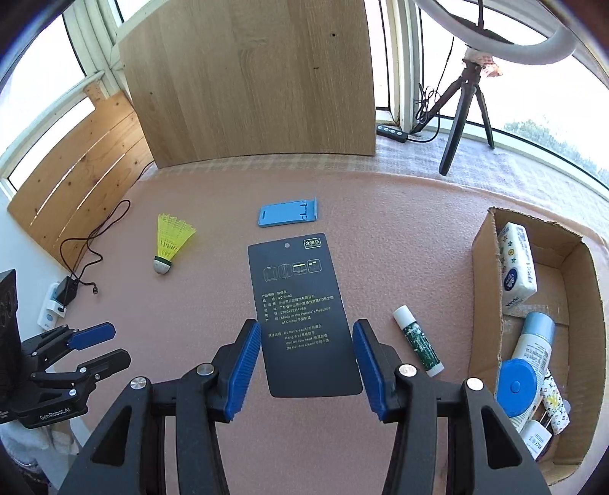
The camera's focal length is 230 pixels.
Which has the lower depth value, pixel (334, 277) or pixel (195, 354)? pixel (334, 277)
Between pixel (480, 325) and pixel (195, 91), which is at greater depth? pixel (195, 91)
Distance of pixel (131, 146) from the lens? 47.6 cm
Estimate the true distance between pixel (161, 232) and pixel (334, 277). 26.7 cm
